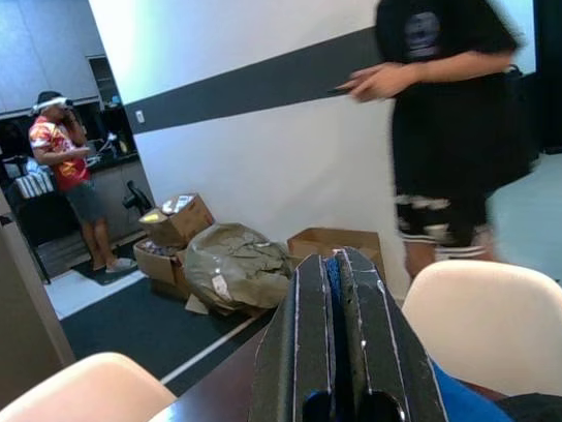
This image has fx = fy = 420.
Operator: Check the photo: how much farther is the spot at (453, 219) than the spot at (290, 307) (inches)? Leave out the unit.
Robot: 41.7
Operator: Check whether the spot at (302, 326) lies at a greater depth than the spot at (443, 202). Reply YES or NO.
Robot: NO.
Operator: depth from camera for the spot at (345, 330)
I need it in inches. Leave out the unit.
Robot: 3.3
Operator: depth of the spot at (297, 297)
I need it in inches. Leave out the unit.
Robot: 3.3
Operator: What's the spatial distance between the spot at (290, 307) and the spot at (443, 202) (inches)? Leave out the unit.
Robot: 44.8
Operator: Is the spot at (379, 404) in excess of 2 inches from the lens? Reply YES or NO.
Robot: YES.
